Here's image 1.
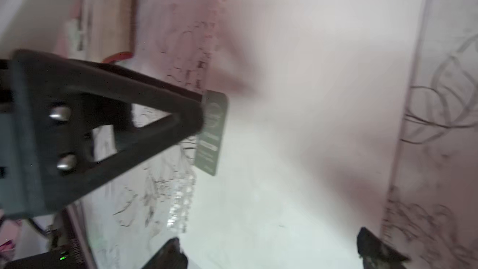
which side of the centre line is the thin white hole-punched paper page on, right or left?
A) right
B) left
A
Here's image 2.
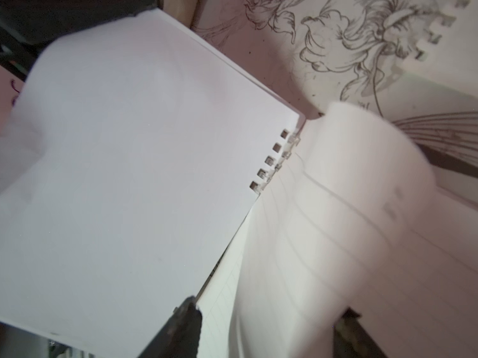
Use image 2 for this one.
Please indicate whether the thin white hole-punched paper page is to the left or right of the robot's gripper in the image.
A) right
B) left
B
